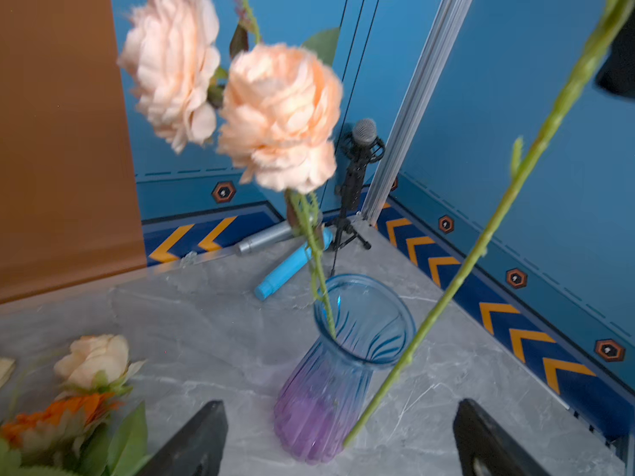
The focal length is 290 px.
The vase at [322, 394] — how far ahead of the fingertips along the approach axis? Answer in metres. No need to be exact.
0.14 metres
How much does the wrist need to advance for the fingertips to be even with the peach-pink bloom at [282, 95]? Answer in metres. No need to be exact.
0.09 metres
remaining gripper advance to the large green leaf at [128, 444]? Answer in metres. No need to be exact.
0.11 metres
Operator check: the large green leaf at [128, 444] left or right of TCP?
left
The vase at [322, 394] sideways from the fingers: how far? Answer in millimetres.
left by 22 millimetres
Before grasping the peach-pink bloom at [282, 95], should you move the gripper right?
nope
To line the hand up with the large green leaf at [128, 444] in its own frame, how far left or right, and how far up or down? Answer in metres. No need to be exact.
left by 0.21 metres / down by 0.20 metres
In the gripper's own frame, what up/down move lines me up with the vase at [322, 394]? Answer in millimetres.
down by 174 millimetres
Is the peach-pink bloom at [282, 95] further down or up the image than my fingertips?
up
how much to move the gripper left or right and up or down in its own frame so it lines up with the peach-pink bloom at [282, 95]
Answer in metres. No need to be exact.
left by 0.03 metres / up by 0.09 metres
